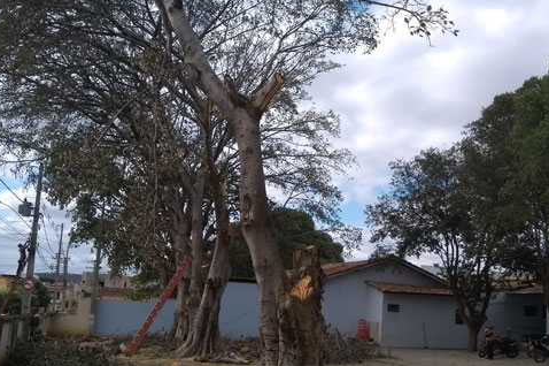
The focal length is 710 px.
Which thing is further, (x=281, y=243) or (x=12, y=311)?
(x=12, y=311)

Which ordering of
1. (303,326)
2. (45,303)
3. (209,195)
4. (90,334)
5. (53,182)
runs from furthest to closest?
(45,303)
(90,334)
(209,195)
(53,182)
(303,326)

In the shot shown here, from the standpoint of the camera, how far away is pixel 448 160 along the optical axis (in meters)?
30.5

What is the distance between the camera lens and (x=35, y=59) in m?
16.4

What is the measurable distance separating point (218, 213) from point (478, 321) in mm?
16531

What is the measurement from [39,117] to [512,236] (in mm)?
18439

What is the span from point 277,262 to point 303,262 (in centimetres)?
40

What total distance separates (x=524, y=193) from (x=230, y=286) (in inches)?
580

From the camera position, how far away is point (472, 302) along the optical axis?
31.7 m

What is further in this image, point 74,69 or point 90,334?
point 90,334

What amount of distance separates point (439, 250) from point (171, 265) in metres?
11.9

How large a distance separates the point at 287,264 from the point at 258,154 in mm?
22952

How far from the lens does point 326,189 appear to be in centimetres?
2651

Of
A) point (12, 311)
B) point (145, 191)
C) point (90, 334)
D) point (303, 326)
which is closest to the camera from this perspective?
point (303, 326)

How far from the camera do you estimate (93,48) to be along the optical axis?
18.7 meters

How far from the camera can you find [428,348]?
3444cm

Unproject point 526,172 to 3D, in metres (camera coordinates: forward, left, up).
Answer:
(22.45, -8.17, 0.36)

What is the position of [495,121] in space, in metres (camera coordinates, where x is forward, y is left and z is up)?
(28.15, -8.94, 2.49)

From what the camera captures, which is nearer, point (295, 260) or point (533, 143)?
point (295, 260)

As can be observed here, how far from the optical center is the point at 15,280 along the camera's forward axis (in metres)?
28.7

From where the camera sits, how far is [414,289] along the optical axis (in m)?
35.0

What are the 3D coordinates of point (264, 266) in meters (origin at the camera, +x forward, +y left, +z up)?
(10.45, 0.14, -1.23)

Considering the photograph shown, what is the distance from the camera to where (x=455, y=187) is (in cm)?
2965
